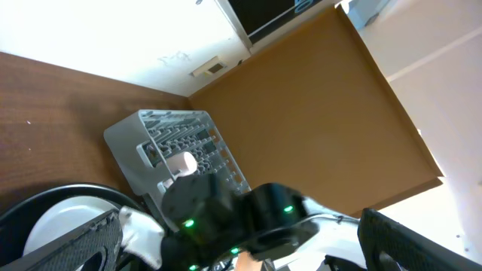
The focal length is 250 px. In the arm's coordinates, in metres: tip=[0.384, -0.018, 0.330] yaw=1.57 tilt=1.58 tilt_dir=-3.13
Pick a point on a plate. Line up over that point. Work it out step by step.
Plate: at (77, 209)
Spot straight below the gripper: below the image
Gap right in the image: about 0.031 m
Gap up in the image: about 0.237 m
Image right, in the arm's axes = (cos(yaw), sin(yaw)) = (cos(1.57), sin(1.57)) = (0.001, 1.000)
Image up, in the arm's axes = (-sin(yaw), cos(yaw)) = (-1.000, 0.001)
Move = gap right * image right + gap up * image up = 0.031 * (0.001, 1.000) + 0.237 * (-1.000, 0.001) = (-0.237, 0.031) m
New position = tip + move = (0.384, -0.018) + (-0.237, 0.031) = (0.147, 0.013) m
Distance to move = sqrt((-0.237)^2 + 0.031^2) = 0.239 m
Lined up to begin with (within 0.02 m)? 0.239 >= 0.02, so no
